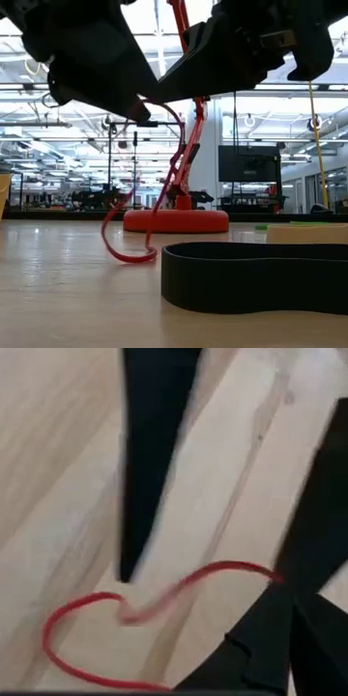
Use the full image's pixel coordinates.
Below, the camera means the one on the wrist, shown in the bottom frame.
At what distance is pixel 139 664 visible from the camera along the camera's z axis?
20.8 centimetres

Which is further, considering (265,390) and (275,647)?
(265,390)

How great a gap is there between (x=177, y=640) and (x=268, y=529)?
0.092 m

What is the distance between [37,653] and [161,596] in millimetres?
62

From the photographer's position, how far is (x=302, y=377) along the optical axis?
361mm

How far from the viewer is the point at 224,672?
0.063 m

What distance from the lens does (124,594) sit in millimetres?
224

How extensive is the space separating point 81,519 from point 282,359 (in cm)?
23.2

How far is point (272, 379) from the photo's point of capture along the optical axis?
0.347 meters

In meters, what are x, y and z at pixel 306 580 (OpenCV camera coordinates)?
(0.036, 0.016, 0.115)

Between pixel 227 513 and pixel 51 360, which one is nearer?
pixel 227 513

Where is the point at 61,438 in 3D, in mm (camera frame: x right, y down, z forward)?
(-63, -48, 266)

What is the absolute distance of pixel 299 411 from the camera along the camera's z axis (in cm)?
33.6

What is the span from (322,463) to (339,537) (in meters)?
0.021

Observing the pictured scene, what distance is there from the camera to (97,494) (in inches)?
9.90

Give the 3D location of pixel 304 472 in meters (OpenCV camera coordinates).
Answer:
(0.091, -0.035, 0.301)

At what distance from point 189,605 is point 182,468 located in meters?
0.090

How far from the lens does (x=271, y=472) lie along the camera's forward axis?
0.962ft

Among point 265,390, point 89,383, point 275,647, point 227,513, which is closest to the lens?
point 275,647

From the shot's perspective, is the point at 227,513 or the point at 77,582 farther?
the point at 227,513

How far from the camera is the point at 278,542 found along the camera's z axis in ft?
0.863

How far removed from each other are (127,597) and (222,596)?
0.050m

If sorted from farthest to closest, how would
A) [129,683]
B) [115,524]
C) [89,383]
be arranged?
[89,383], [115,524], [129,683]
